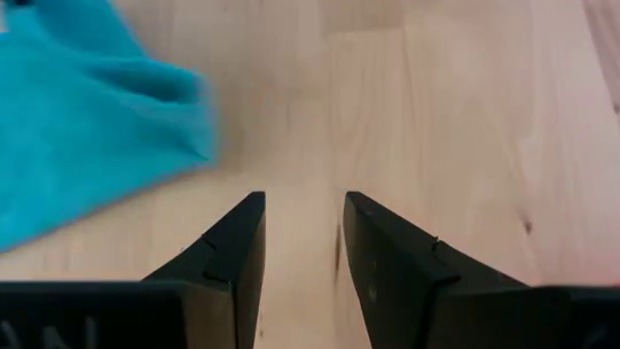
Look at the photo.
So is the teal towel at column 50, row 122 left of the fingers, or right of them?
left
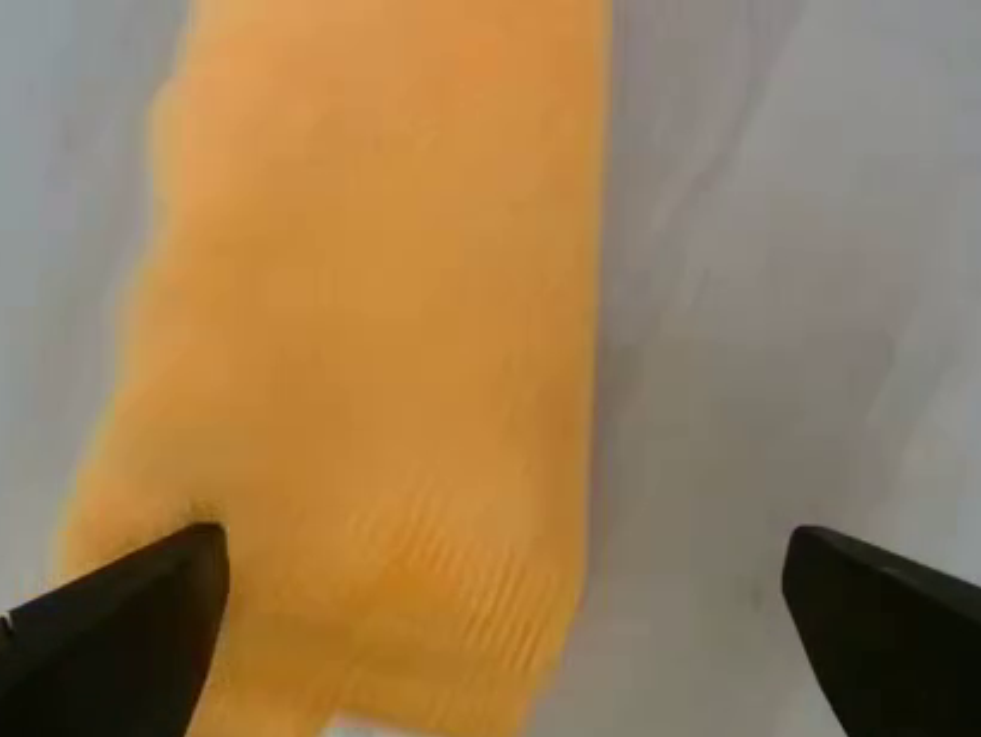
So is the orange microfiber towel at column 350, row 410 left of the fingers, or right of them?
left
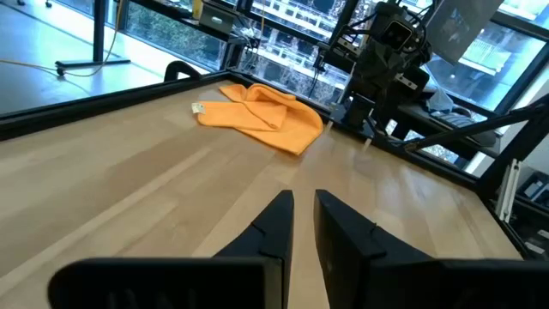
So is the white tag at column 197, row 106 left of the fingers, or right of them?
left
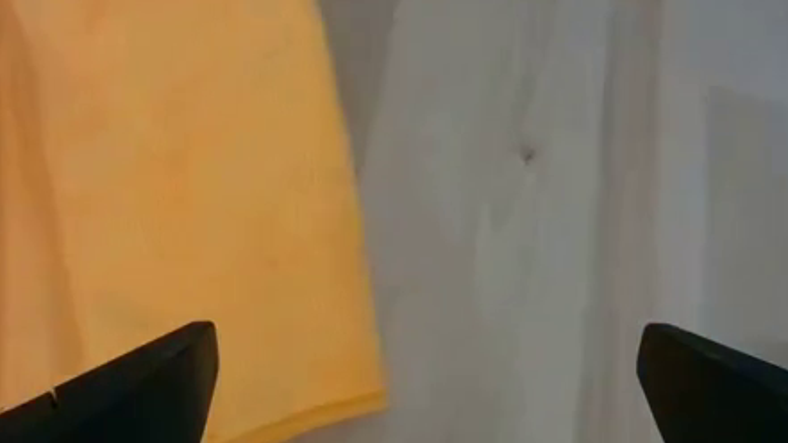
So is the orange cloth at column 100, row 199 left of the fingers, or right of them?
left
